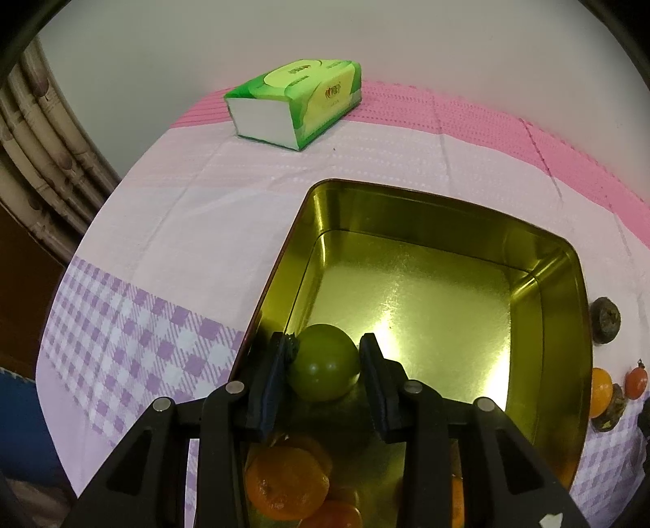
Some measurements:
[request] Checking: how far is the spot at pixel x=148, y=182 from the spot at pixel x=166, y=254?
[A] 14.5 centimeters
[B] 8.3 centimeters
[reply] A
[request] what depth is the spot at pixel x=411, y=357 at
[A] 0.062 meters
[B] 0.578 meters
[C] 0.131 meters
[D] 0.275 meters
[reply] C
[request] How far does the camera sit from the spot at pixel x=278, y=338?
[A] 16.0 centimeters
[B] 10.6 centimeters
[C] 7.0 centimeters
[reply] B
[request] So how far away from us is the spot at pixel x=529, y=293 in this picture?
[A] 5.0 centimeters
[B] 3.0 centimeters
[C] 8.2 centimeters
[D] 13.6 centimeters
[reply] D
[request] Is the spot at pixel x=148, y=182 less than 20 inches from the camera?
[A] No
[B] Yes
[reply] B
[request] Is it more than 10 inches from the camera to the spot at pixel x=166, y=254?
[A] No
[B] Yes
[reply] A
